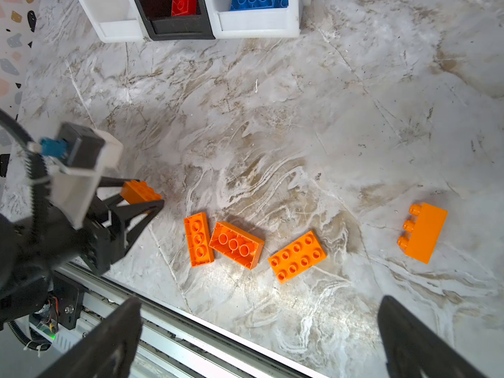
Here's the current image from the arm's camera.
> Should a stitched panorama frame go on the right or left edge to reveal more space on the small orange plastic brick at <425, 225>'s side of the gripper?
Right
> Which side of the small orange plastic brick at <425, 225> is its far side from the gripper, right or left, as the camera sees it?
Right
